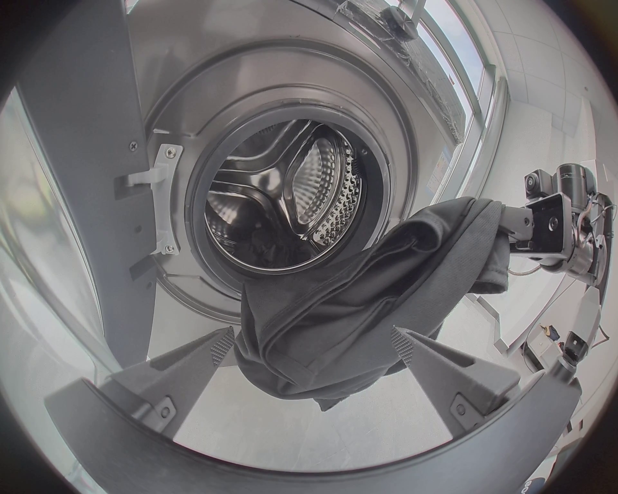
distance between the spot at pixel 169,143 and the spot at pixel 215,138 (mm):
48
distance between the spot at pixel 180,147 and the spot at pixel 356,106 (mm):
206
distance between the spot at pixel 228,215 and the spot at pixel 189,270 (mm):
304
